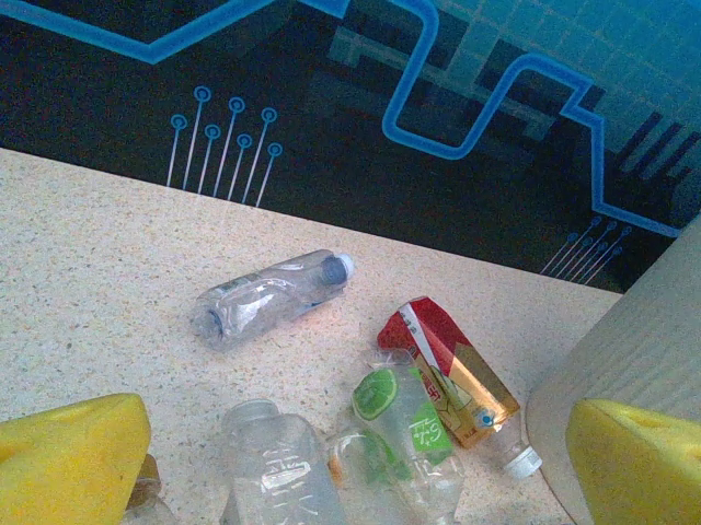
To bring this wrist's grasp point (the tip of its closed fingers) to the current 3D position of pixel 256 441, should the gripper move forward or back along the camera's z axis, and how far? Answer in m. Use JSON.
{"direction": "forward", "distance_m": 0.150}

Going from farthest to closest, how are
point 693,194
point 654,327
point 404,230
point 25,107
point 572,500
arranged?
point 693,194 → point 404,230 → point 25,107 → point 572,500 → point 654,327

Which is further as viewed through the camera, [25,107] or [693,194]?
[693,194]

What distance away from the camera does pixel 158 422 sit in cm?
30.9

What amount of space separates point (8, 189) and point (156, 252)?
0.153 m

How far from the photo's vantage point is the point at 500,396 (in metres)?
0.377

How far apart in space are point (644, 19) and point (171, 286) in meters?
0.595

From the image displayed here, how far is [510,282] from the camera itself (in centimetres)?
68.0

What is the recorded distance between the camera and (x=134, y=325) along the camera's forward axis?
0.360 m

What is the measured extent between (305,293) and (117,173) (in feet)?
0.916

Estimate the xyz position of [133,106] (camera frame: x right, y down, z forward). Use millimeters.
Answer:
(-233, -167, 453)

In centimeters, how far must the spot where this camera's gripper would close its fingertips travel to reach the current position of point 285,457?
16.7

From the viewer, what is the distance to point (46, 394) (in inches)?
11.54

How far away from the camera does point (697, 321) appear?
29.9 cm

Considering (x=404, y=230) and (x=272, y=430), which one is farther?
(x=404, y=230)

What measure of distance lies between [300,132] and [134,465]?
0.459m

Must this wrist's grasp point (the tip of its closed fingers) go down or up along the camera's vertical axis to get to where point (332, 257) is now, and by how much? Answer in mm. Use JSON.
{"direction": "up", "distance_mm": 39}

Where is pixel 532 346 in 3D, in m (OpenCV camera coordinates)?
(0.245, 0.113, 0.570)

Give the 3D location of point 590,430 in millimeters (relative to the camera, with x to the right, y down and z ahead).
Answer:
(48, 34, 84)

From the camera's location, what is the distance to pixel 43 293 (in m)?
0.348

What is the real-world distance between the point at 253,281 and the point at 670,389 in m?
0.334

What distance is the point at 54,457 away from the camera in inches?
2.61

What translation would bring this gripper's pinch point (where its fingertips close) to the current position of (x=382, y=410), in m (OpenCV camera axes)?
(0.024, 0.084, 0.245)

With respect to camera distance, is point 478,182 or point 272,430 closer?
point 272,430

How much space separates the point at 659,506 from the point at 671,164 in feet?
2.410

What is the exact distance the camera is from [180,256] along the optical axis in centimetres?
44.1

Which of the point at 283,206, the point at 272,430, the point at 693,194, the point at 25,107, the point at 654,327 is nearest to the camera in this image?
the point at 272,430
